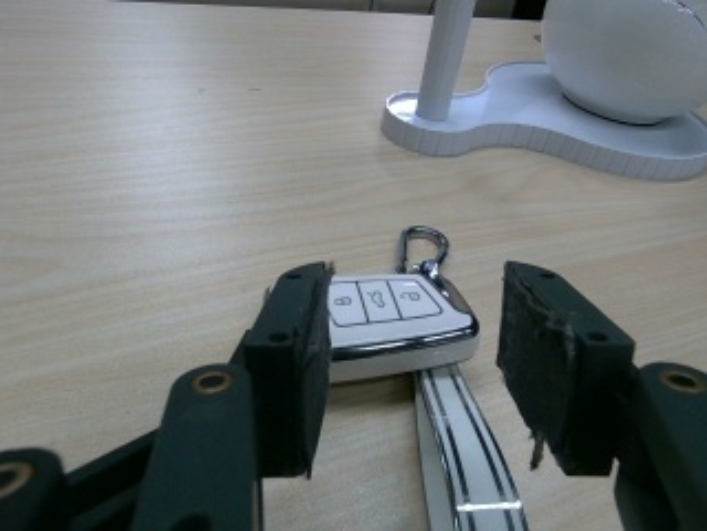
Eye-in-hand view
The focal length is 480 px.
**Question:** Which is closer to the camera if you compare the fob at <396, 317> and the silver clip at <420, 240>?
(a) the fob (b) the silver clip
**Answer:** (a) the fob

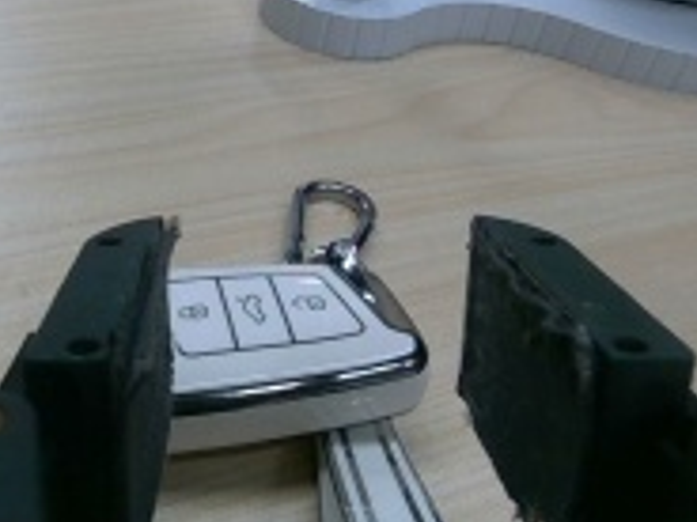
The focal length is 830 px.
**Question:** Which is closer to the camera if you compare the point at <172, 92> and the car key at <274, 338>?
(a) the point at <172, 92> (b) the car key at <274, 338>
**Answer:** (b) the car key at <274, 338>

